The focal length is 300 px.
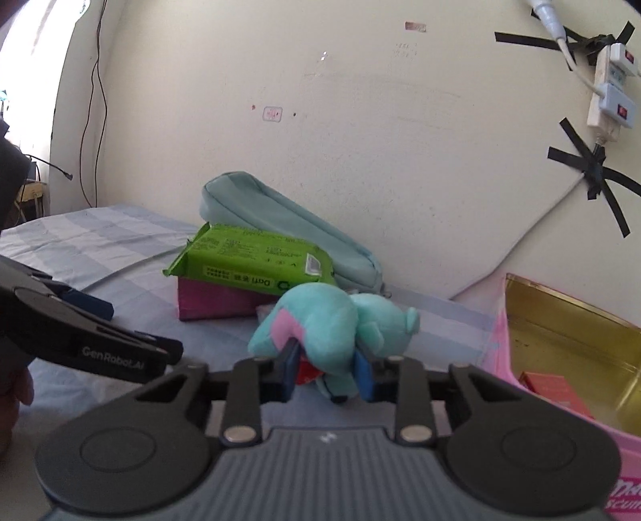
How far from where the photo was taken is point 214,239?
0.240 metres

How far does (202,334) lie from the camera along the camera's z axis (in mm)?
223

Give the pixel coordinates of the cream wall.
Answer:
[361,120]

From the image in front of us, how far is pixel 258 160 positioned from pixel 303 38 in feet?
0.706

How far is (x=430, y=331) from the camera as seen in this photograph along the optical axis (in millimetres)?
299

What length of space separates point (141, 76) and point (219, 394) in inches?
29.00

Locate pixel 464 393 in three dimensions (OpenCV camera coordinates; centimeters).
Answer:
(3.7, 3.1, 7.0)

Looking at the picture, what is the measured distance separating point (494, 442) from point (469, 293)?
0.381 metres

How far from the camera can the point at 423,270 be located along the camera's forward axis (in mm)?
406

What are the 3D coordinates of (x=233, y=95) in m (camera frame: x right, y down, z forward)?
(-0.159, -0.307, 0.415)

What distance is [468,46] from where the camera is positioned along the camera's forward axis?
0.278 metres

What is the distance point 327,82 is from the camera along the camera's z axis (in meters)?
0.362

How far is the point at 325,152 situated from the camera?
0.401 meters

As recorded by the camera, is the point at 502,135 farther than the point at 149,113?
No

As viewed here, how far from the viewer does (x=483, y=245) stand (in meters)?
0.365

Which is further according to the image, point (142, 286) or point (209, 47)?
point (209, 47)

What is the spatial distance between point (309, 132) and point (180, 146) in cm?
27.4

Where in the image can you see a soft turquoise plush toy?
(321, 325)

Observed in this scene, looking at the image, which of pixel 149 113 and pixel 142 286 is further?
pixel 149 113
